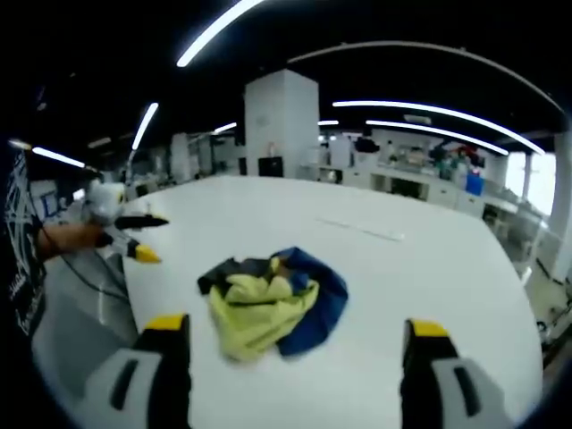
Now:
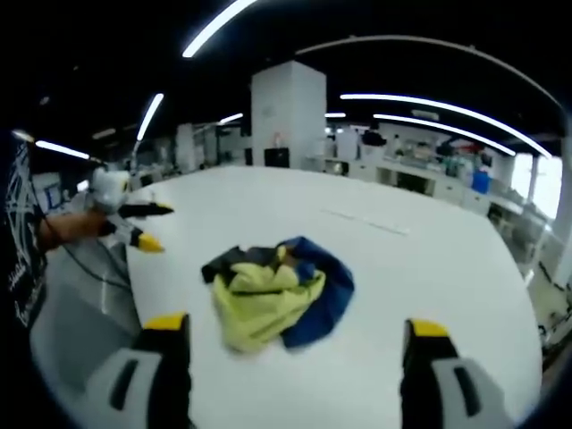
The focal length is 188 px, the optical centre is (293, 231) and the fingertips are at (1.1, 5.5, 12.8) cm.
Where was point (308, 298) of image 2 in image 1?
[303, 307]
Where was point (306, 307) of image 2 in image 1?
[300, 316]
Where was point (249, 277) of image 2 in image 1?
[244, 288]
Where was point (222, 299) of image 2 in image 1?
[219, 310]
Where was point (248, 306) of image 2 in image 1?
[243, 316]
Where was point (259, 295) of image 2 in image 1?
[254, 306]
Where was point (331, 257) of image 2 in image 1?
[324, 267]
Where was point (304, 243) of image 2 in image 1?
[297, 254]
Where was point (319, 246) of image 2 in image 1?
[313, 256]
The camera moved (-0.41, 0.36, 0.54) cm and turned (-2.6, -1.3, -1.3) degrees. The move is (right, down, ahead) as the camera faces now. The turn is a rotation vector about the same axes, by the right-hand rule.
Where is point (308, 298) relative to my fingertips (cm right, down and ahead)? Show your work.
Same point in image 1: (303, 307)
Lens distortion: small
Without the rotation = (303, 307) rotated by (2.6, 1.3, 1.3) degrees = (305, 298)
Parallax in x = 305 - 308 = -3 px, too small to triangulate
Estimated depth ≈ 24.2 cm
Right of the camera ≈ 2.1 cm
Down from the camera ≈ 8.9 cm
Offset = (right, down, depth) - fingertips = (2.1, 8.9, 24.2) - (1.1, 5.5, 12.8) = (1.0, 3.4, 11.4) cm
Between the fingers? no
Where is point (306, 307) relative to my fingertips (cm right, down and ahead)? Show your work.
Same point in image 1: (300, 316)
Lens distortion: small
Without the rotation = (300, 316) rotated by (2.6, 1.3, 1.3) degrees = (302, 306)
Parallax in x = 302 - 306 = -4 px, too small to triangulate
Estimated depth ≈ 24.0 cm
Right of the camera ≈ 1.7 cm
Down from the camera ≈ 10.2 cm
Offset = (right, down, depth) - fingertips = (1.7, 10.2, 24.0) - (1.1, 5.5, 12.8) = (0.6, 4.7, 11.2) cm
Between the fingers? no
